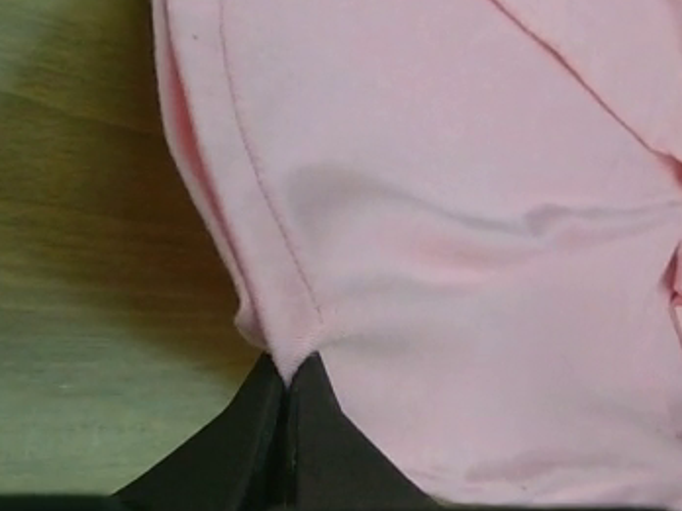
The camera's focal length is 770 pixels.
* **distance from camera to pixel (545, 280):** 37.2 centimetres
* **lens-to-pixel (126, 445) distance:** 23.7 centimetres
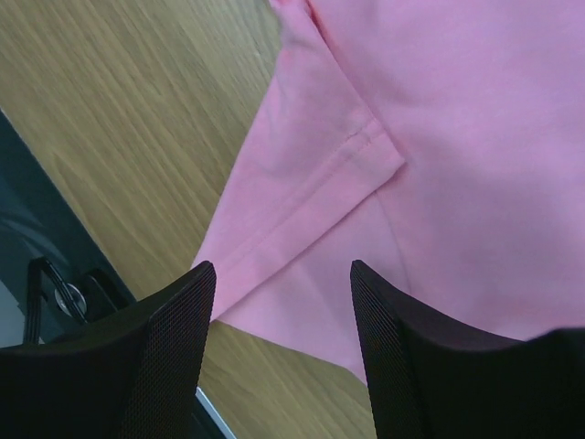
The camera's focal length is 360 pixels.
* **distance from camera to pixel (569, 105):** 12.6 centimetres
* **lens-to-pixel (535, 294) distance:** 15.3 centimetres
